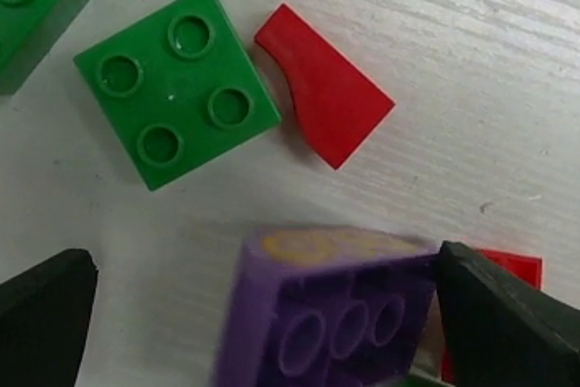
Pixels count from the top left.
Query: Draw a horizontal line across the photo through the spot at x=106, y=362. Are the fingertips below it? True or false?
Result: false
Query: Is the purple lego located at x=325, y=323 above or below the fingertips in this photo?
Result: below
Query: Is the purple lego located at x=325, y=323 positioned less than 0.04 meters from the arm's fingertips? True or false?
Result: true
